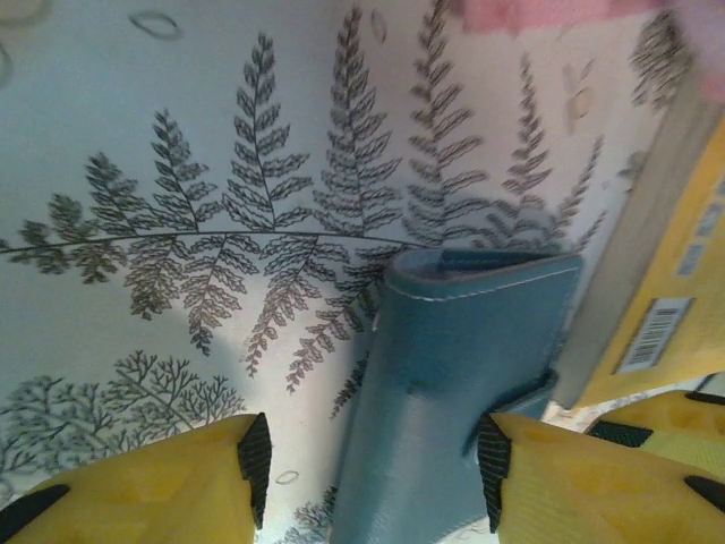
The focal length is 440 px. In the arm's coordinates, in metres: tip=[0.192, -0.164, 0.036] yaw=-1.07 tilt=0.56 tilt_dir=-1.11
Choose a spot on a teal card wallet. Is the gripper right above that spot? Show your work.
Teal card wallet: at (452, 374)
Spot straight below the gripper: (323, 373)
Gap right in the picture ≈ 0.023 m
Gap up in the picture ≈ 0.005 m
Picture right, in the arm's axes = (cos(yaw), sin(yaw)) = (cos(-1.07), sin(-1.07)) = (0.480, -0.877)
Picture up, in the arm's axes = (-sin(yaw), cos(yaw)) = (0.877, 0.480)
Move = gap right × picture right + gap up × picture up = 0.023 × (0.480, -0.877) + 0.005 × (0.877, 0.480) = (0.015, -0.018) m
Goal = tip + move = (0.192, -0.164) + (0.015, -0.018) = (0.207, -0.182) m
Distance to move = √(0.015² + (-0.018)²) = 0.023 m
Lined up (within 0.02 m)? 0.023 ≥ 0.02, so no
